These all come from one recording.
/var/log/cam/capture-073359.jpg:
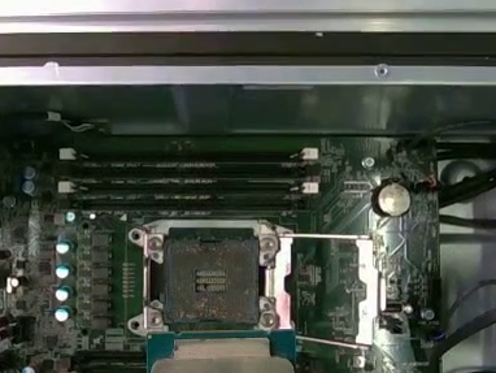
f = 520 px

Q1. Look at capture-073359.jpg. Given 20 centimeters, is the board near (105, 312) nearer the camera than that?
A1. Nope.

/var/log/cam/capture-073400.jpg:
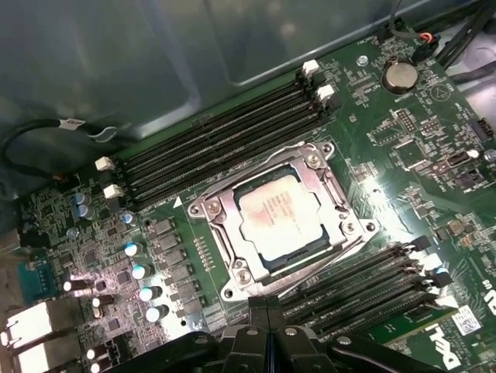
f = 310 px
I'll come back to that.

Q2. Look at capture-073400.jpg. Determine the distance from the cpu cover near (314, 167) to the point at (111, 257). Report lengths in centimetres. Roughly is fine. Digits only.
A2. 14

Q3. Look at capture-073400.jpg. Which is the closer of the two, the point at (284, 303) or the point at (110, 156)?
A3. point at (284, 303)

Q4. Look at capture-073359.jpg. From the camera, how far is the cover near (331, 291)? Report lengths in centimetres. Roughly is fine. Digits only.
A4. 33

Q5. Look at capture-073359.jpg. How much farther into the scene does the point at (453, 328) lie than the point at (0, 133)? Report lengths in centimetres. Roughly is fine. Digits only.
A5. 5

